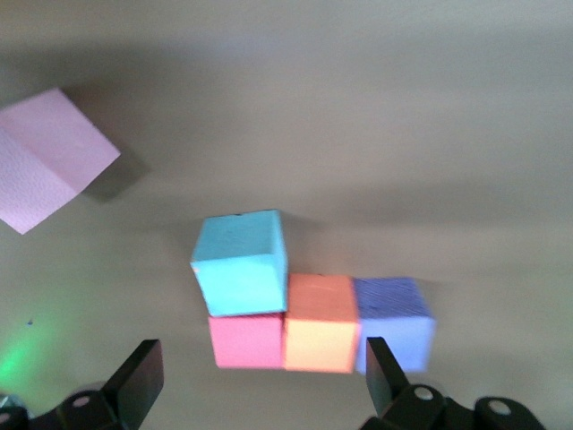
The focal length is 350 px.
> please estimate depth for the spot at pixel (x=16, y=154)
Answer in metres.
0.193
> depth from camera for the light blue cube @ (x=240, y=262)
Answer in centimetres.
24.8
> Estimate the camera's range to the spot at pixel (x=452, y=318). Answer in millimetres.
368
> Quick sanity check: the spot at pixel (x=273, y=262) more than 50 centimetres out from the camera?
nope
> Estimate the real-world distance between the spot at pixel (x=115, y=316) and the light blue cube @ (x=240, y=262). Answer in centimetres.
21.3
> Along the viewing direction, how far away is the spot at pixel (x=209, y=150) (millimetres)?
267
